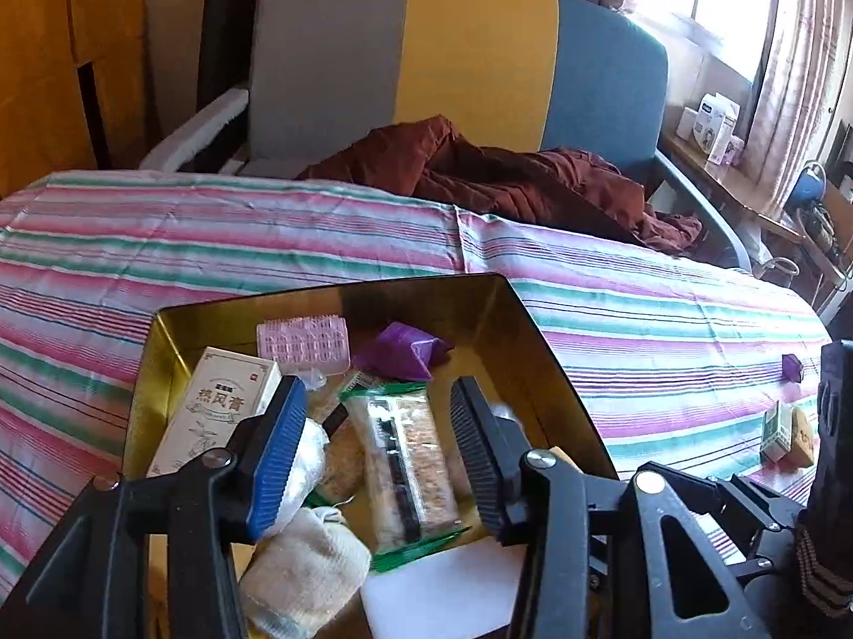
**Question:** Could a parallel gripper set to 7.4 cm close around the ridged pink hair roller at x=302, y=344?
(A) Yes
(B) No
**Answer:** A

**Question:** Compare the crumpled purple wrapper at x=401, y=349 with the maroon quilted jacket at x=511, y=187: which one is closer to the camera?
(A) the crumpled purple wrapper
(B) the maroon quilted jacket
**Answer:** A

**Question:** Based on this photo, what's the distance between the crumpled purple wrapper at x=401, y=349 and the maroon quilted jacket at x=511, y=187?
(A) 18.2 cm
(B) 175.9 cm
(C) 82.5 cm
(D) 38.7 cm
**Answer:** D

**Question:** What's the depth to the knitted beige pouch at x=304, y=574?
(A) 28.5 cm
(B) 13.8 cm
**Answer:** B

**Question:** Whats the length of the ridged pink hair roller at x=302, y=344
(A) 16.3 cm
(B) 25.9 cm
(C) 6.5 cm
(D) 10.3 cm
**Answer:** C

